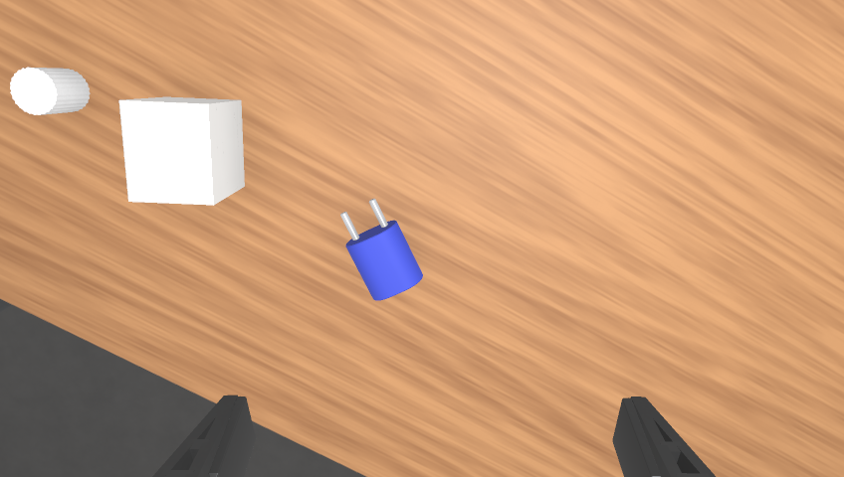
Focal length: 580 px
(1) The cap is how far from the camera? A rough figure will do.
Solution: 309mm, roughly.
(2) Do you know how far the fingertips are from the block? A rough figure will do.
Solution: Approximately 216mm.
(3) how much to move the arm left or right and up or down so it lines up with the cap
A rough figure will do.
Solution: Correction is 204mm to the left and 15mm up.
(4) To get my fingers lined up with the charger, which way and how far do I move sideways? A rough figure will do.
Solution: For the charger: 29mm to the left.
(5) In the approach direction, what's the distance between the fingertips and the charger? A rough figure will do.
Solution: 188mm or so.
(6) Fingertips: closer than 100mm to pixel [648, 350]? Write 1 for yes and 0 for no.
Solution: 0
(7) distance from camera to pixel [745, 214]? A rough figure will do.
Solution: Maybe 360mm.
